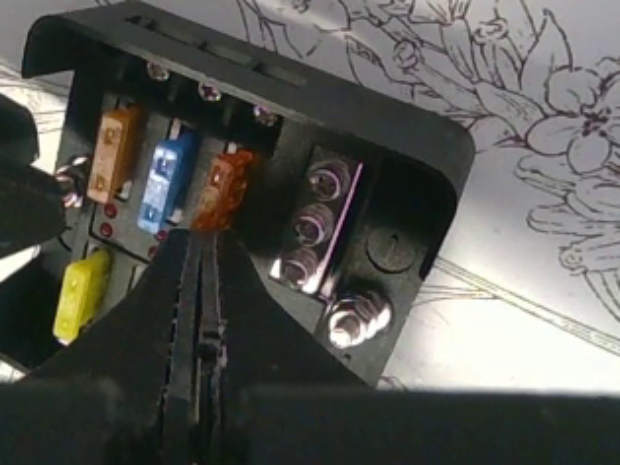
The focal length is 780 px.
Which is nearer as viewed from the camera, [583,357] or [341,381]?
[341,381]

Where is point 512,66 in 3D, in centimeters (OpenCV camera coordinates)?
(3.9, -3.2, 15.3)

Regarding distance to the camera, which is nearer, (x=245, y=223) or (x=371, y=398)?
(x=371, y=398)

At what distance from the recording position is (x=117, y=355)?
84 millimetres

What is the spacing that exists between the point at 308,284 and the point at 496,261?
4.3cm

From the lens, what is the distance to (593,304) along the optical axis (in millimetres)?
167

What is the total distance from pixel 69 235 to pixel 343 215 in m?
0.069

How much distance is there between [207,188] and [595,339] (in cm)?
8.6

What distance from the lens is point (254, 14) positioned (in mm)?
164

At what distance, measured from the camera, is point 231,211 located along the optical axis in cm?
15.1

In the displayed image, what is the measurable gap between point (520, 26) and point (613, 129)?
0.026 meters

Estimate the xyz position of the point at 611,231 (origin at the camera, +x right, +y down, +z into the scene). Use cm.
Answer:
(5.8, -0.1, 16.0)

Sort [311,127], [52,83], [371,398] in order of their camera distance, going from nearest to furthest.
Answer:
[371,398], [311,127], [52,83]

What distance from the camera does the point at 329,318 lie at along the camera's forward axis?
0.156 m

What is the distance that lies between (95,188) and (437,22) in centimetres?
7.6

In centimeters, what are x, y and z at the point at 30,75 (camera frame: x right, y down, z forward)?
(-5.7, -3.2, 15.0)

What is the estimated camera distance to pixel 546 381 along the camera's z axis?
176 millimetres

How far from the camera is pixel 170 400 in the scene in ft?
0.233

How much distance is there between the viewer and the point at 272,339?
0.302 ft

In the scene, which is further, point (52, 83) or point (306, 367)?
point (52, 83)

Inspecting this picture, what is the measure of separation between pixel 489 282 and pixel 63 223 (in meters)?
0.091

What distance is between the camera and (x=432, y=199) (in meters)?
0.140

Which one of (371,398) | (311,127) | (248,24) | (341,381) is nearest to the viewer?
(371,398)
